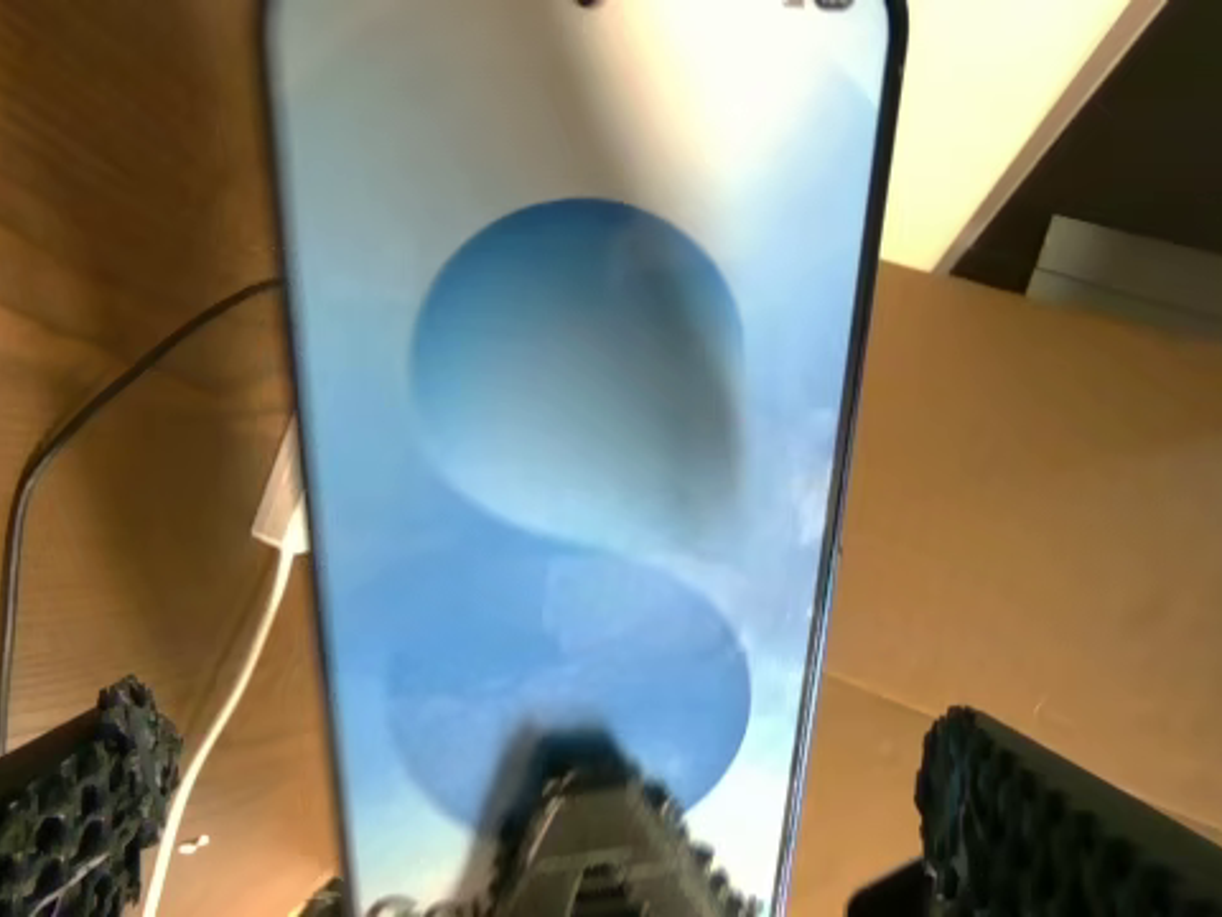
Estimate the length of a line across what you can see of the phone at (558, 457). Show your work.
Physical span ≈ 7.6 cm
Edges: (304, 457), (846, 457)
Span in pixels = 846 − 304 = 542 px
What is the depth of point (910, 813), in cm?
76.0
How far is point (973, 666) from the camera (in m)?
0.759
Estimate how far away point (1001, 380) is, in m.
0.778
